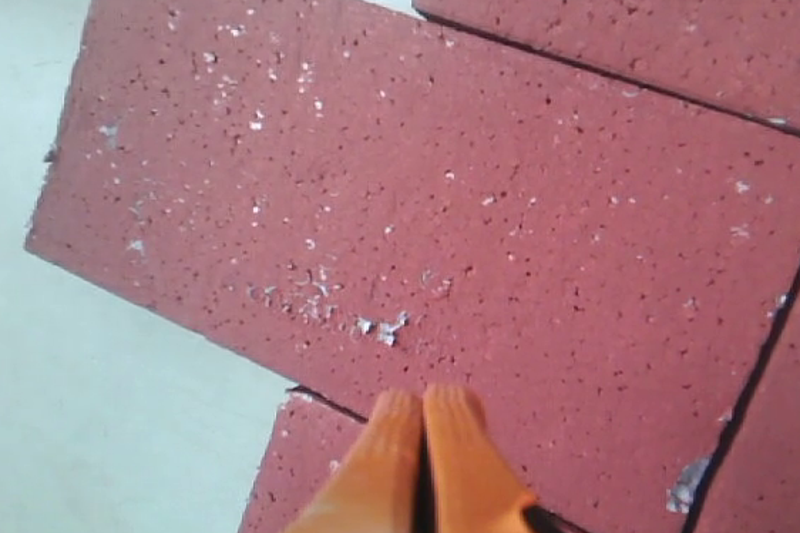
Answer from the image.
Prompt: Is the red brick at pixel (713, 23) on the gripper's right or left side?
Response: right

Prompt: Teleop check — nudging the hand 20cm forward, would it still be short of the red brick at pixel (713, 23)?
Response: no

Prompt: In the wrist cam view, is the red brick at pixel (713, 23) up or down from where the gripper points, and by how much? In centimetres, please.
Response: up 6.4cm

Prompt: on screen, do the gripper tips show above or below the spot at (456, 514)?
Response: above

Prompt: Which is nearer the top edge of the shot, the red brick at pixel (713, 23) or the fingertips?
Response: the red brick at pixel (713, 23)

